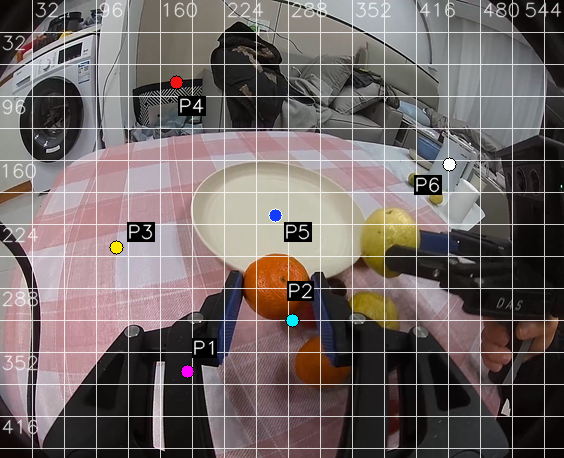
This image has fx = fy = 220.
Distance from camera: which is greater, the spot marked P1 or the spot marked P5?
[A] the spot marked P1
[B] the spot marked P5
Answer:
B
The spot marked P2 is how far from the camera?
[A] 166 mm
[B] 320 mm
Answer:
A
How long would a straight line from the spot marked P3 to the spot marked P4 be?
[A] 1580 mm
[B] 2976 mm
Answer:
A
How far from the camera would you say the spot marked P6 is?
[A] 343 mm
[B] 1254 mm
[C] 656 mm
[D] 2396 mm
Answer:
C
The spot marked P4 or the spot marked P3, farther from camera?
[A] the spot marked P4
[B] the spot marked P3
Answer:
A
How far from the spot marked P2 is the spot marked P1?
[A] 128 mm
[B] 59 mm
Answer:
A
